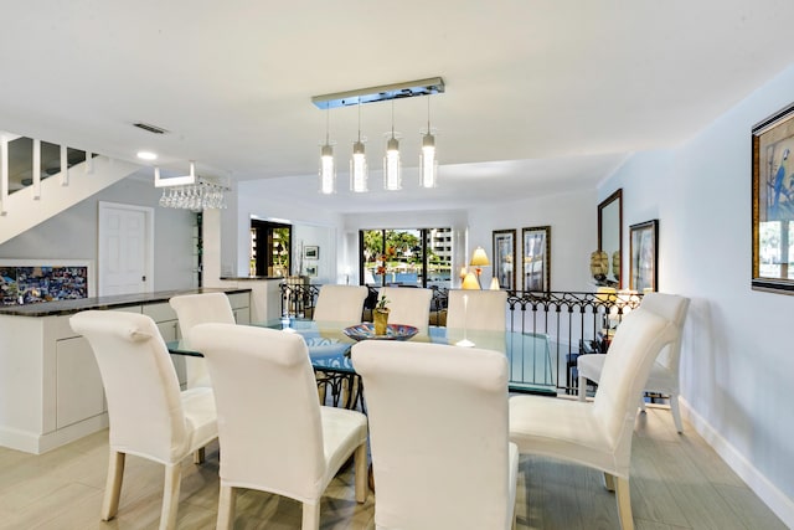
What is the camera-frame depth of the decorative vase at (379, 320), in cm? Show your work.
Opposite edges: (380, 308), (379, 336)
True size parallel to the image plane ≈ 16.5 cm
Apparent size = sqrt((380 - 379)^2 + (336 - 308)^2) = 28 px
Focal length ≈ 410 px
Distance = focal length * true size / apparent size = 410 * 16.5 / 28 = 241.6 cm
